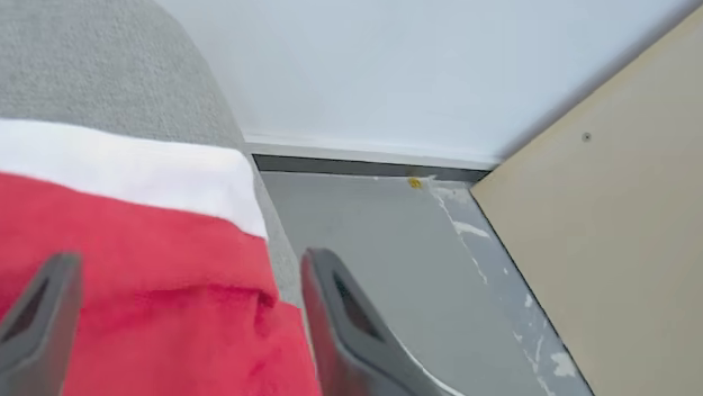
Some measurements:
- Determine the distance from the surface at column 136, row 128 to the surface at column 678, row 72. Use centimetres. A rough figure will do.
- ~84 cm
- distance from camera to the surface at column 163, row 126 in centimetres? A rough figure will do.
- ~28 cm
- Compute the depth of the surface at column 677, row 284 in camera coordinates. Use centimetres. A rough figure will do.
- ~87 cm
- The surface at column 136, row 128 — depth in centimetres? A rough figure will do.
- ~26 cm
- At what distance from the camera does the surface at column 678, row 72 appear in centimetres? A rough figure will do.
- ~90 cm
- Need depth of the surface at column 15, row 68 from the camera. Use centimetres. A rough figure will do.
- ~23 cm
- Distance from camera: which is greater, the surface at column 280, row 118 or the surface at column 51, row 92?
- the surface at column 280, row 118
